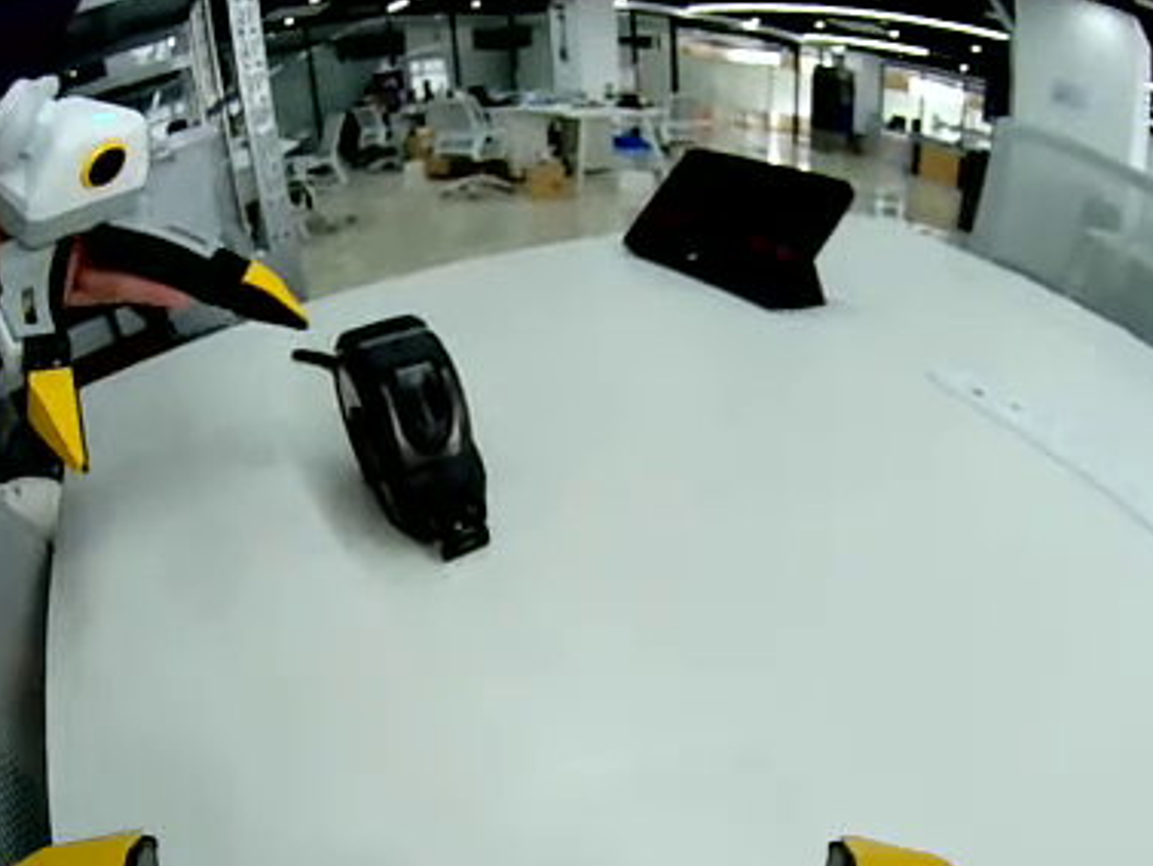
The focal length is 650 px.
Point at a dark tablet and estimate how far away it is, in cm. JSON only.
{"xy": [738, 221], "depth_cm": 53.0}
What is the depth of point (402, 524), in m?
0.292
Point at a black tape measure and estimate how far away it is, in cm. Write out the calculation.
Position in the image: (405, 411)
Opposite edges: (355, 328), (481, 546)
Span in the image = sqrt((481 - 355)**2 + (546 - 328)**2) = 252 px
Real span ~ 11.3 cm
Depth = focal length * real span / span in the image = 650 * 11.3 / 252 = 29.1 cm
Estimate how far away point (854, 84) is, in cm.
415.8
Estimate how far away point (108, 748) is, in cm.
20.8
